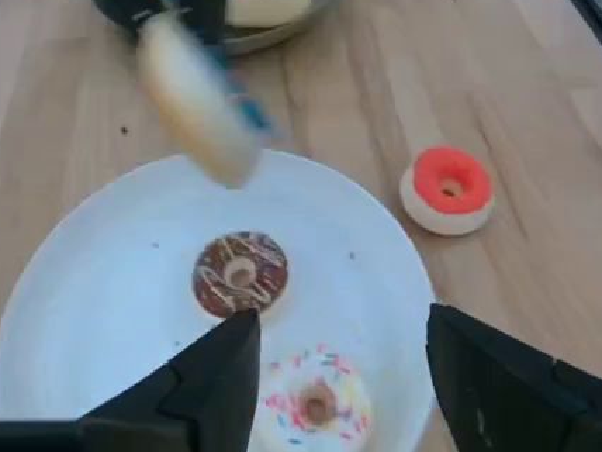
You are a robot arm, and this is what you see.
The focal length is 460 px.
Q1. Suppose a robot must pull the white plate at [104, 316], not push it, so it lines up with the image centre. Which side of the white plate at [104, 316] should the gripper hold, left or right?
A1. Right.

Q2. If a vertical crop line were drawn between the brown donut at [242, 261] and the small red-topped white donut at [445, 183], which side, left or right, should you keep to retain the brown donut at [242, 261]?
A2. Left.

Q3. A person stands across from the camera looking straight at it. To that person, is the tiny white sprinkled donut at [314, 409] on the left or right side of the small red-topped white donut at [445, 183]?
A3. Right.

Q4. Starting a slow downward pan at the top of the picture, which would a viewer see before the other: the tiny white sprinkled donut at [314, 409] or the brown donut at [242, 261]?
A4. The brown donut.

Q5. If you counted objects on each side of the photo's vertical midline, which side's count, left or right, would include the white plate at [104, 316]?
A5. Left.

